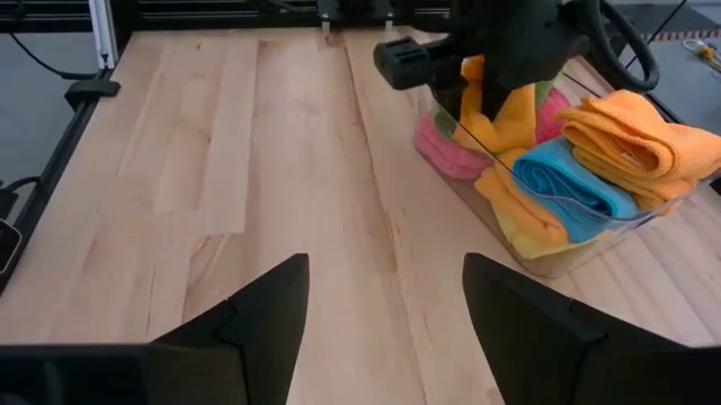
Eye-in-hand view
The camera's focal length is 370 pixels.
[request] Aligning with the yellow towel located at (509, 117). Lateral correction? Vertical correction, in cm? Reply in plain English.
[reply] Shift 12.3 centimeters right and 1.5 centimeters up.
[request] How far is the yellow towel located at (509, 117) beyond where the jaws currently end, along the gripper axis, in cm? Reply in plain English.
[reply] Approximately 23.5 centimeters.
